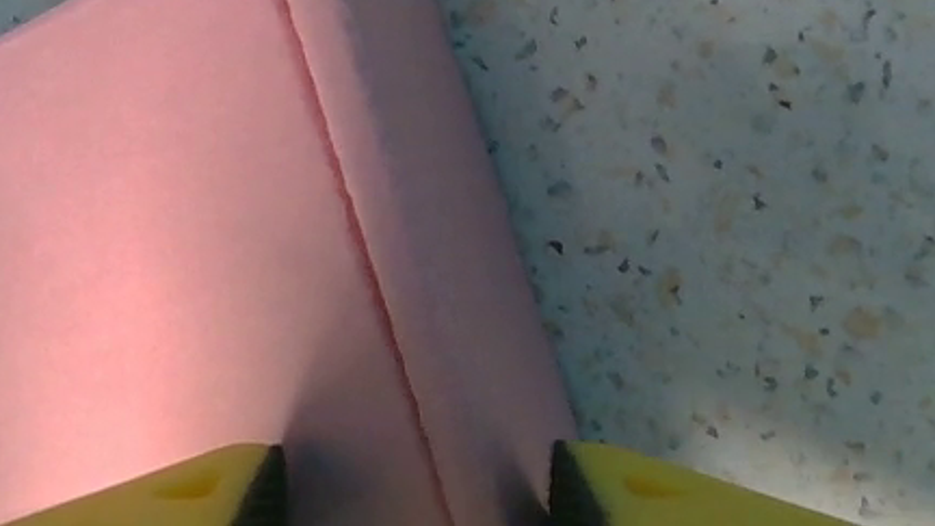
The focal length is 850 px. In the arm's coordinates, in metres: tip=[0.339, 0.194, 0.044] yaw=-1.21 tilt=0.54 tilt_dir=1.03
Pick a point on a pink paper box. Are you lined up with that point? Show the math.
Pink paper box: at (189, 217)
Where the gripper would land: (418, 485)
Gap right in the picture: about -0.025 m
Gap up in the picture: about 0.029 m
Picture right, in the arm's axes = (cos(yaw), sin(yaw)) = (cos(-1.21), sin(-1.21)) = (0.353, -0.936)
Picture up, in the arm's axes = (-sin(yaw), cos(yaw)) = (0.936, 0.353)
Move = gap right * picture right + gap up * picture up = -0.025 * (0.353, -0.936) + 0.029 * (0.936, 0.353) = (0.018, 0.034) m
Goal = tip + move = (0.339, 0.194) + (0.018, 0.034) = (0.357, 0.228) m
Length of the move = sqrt(0.018^2 + 0.034^2) = 0.038 m
Lined up (within 0.02 m)? 0.038 >= 0.02, so no
